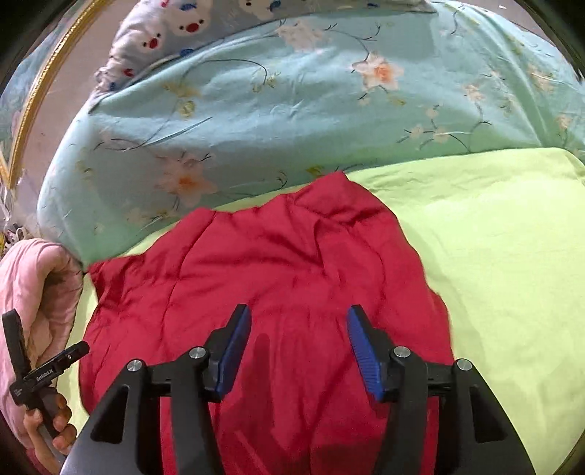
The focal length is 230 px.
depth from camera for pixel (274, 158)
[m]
0.281 meters
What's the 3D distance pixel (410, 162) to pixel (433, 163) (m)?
0.033 meters
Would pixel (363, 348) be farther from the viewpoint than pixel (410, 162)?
nope
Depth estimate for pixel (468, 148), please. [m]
0.240 meters
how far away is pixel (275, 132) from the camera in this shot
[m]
0.253 meters
